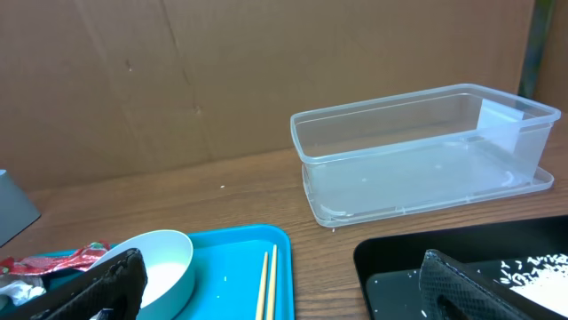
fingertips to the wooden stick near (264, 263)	10.0 inches
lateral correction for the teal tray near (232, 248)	left
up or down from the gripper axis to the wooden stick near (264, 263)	down
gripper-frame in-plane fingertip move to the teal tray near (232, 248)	2.6 inches to the left, 7.4 inches down
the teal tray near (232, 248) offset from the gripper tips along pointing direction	8.6 inches
